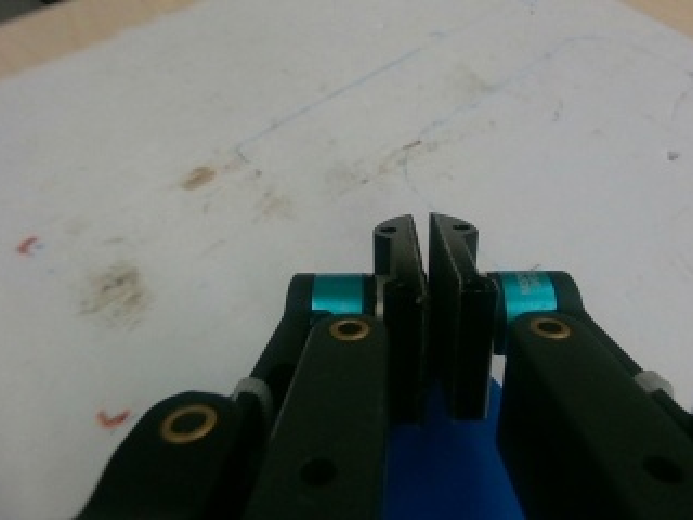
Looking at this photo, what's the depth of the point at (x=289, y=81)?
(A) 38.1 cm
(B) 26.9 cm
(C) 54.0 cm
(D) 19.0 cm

B

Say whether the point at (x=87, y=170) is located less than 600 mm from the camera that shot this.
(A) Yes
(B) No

A

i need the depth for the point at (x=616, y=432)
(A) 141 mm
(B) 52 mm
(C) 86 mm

B

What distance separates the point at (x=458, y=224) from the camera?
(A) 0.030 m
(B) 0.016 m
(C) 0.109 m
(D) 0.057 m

C

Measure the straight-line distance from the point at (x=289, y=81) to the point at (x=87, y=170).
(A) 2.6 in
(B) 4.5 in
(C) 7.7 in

B

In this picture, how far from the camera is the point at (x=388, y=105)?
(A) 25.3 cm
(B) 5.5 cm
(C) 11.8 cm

A

